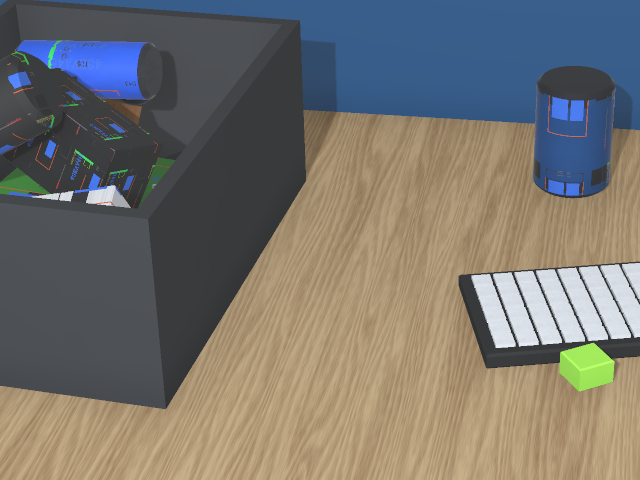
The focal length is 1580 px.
1. Taking 0.63 metres as the threshold, is the block at (x=586, y=367) beyond it from the camera? Answer yes or no.
Yes.
2. From where this photo was taken, how far away is the can at (x=573, y=131)?
1.49 metres.
3. What's the range from the camera to the surface at (x=246, y=239)?
1.40 metres.
4. Tell me by how much the surface at (x=516, y=237) is farther from the camera than the surface at (x=114, y=323).
0.25 metres.
5. For this image, is the surface at (x=355, y=332) less than 0.7 metres away from the camera? Answer yes or no.
No.
6. More than 1.8 metres between the camera and the surface at (x=329, y=332)? Answer yes or no.
No.
7. camera to the surface at (x=107, y=414) distance pls
1.23 metres.
8. distance camera the surface at (x=229, y=272)
1.36 metres.
